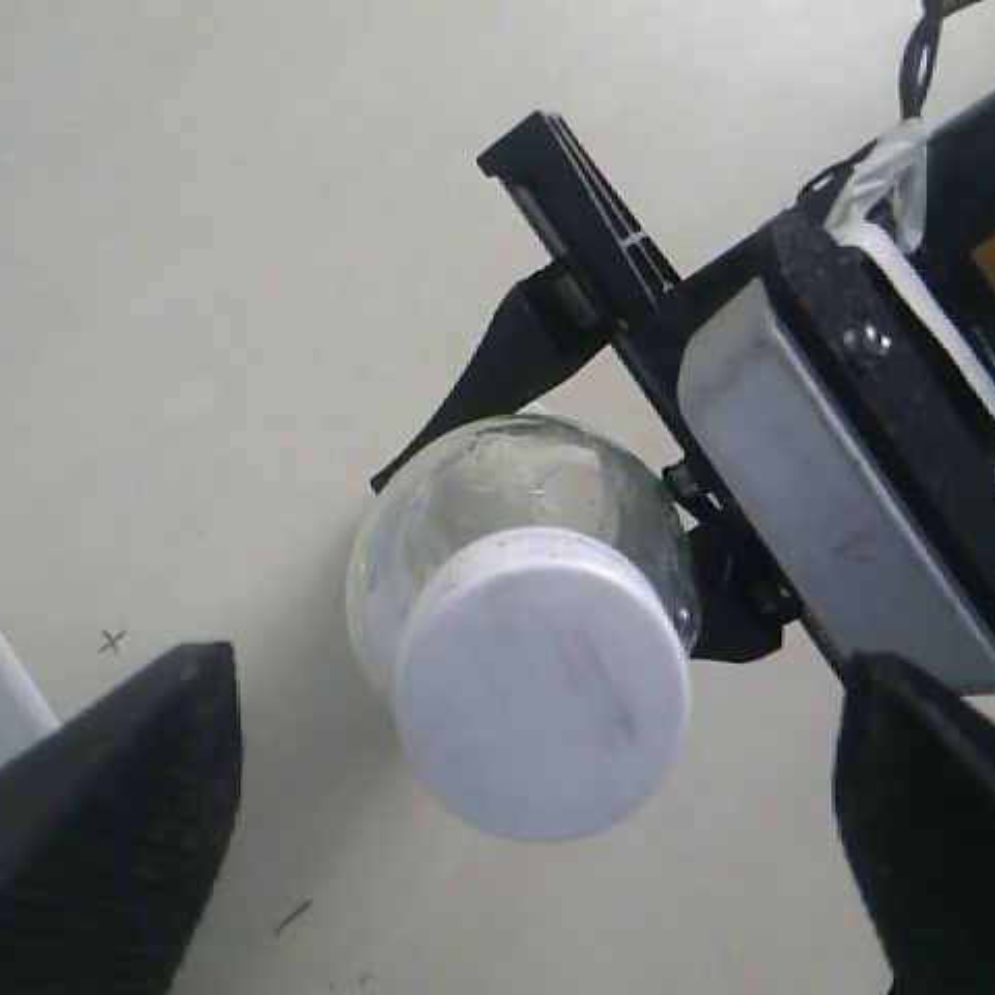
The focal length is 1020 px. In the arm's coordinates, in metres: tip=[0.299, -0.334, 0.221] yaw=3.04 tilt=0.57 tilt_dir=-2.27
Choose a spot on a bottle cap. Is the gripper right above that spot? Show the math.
Bottle cap: pixel (542, 707)
Spot straight below the gripper: (552, 722)
Offset right in the image: about 0.000 m
Offset up in the image: about 0.002 m
Image right, in the arm's axes = (cos(yaw), sin(yaw)) = (cos(3.04), sin(3.04)) = (-0.995, 0.101)
Image up, in the arm's axes = (-sin(yaw), cos(yaw)) = (-0.101, -0.995)
Move = offset right * image right + offset up * image up = 0.000 * (-0.995, 0.101) + 0.002 * (-0.101, -0.995) = (0.000, -0.002) m
Target = tip + move = (0.299, -0.334) + (0.000, -0.002) = (0.299, -0.336) m
Distance to move = sqrt(0.000^2 + (-0.002)^2) = 0.002 m
Lined up (within 0.02 m)? 0.002 < 0.02, so yes
